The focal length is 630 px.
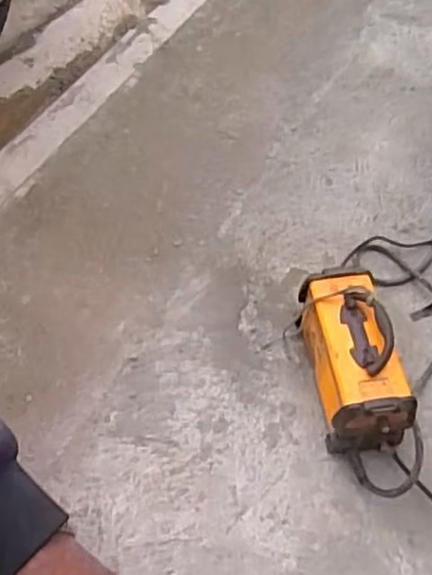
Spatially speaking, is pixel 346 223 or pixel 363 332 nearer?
pixel 363 332

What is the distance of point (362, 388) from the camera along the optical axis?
107.6 cm

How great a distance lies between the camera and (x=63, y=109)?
5.572 feet

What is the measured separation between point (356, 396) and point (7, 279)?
2.667 feet

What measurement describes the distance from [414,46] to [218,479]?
133.5 cm

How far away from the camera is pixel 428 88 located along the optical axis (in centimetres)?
172.2

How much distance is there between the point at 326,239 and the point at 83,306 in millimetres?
572

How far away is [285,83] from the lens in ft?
5.760

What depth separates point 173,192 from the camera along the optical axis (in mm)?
1554

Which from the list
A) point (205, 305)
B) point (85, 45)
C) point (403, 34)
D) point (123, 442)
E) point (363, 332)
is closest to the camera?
point (363, 332)

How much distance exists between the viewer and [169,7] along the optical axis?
197.3cm

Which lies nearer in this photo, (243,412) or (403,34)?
(243,412)

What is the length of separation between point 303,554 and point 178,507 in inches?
8.84

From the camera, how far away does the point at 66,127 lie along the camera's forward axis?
1.672 meters

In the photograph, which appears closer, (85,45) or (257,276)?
(257,276)

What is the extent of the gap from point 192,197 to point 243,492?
696 millimetres

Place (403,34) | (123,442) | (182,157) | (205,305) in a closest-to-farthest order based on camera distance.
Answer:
1. (123,442)
2. (205,305)
3. (182,157)
4. (403,34)

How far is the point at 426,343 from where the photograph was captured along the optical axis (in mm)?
1313

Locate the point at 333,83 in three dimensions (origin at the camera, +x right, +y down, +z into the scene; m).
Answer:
(0.332, -0.577, 1.746)

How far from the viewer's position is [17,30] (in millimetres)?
2138

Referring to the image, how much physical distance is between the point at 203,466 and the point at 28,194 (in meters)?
0.788

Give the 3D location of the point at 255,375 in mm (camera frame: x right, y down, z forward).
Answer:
(79, 173, 1305)

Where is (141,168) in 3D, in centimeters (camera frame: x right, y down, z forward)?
(-19.3, -31.0, 161.2)
